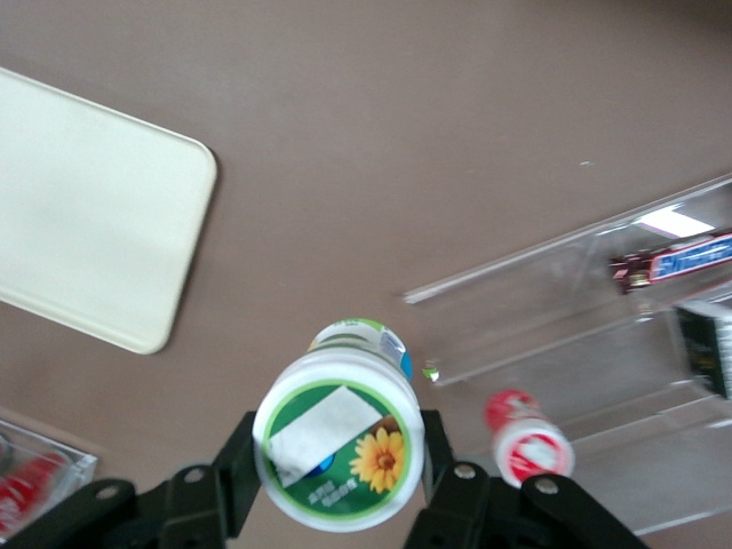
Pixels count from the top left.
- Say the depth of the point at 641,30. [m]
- Looks like 0.461 m.
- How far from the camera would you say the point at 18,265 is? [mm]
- The camera is 543 mm from the point at 18,265.
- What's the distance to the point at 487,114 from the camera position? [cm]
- The camera is 48.3 cm from the point at 487,114.
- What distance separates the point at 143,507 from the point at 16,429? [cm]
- roughly 63.6 cm
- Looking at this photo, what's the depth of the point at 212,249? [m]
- That's 0.525 m.
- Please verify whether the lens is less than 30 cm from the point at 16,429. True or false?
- false
